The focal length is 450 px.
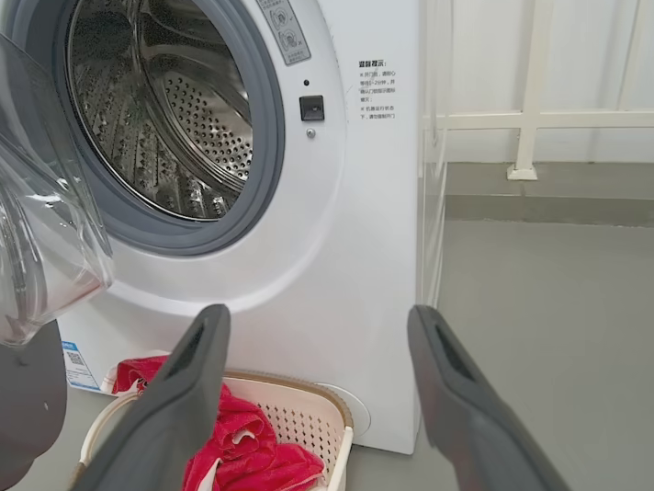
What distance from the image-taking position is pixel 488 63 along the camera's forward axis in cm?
111.4

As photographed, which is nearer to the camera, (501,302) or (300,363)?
(300,363)

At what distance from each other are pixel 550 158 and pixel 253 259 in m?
1.016

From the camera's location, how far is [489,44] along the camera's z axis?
109.1cm

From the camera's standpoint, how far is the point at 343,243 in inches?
17.29

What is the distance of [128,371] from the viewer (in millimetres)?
549

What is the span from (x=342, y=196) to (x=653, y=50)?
1028mm

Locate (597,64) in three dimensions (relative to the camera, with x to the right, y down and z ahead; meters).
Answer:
(0.626, -0.421, 1.070)

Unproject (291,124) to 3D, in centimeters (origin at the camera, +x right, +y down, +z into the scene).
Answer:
(-3.5, -11.2, 41.5)

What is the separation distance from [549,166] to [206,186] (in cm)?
90.6

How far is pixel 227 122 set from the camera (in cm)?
74.6

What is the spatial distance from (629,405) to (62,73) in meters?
0.846

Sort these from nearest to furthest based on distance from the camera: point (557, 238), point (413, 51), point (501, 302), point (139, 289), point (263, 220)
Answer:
point (413, 51), point (263, 220), point (139, 289), point (501, 302), point (557, 238)

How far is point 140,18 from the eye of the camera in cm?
66.7

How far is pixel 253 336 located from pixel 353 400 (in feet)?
0.463

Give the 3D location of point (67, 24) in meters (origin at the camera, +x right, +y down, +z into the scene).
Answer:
(-0.294, -0.250, 0.482)

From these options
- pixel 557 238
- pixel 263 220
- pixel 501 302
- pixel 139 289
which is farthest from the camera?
pixel 557 238

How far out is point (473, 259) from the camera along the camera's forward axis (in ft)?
3.284

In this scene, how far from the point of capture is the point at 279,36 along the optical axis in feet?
1.239

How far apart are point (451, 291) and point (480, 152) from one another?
47.1 cm

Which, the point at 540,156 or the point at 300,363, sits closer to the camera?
the point at 300,363

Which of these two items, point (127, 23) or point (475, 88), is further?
point (475, 88)

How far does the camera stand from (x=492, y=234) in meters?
1.079
